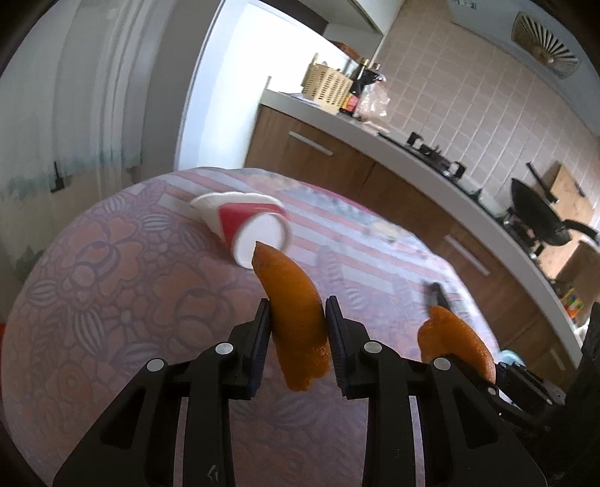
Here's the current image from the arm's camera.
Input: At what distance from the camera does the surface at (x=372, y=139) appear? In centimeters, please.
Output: 46.2
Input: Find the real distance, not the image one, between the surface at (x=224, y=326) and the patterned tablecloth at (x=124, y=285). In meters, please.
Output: 0.080
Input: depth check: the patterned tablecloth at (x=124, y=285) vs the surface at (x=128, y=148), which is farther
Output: surface at (x=128, y=148)
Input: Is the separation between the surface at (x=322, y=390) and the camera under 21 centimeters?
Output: yes
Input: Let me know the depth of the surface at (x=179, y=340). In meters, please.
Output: 0.123
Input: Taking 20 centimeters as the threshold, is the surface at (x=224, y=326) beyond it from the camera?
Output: no
